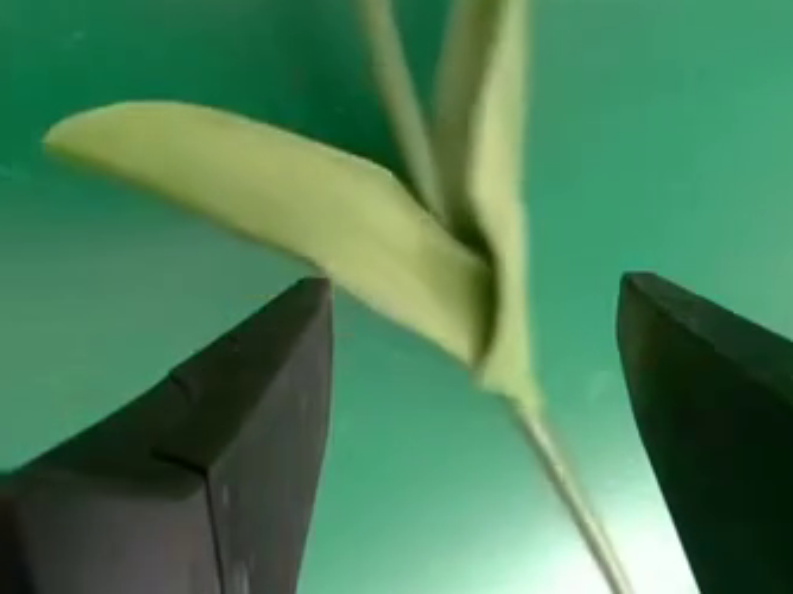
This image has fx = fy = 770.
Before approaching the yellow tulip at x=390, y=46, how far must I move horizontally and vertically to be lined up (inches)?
0.4 inches left and 1.3 inches up
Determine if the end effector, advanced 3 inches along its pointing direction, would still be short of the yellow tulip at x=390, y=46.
no
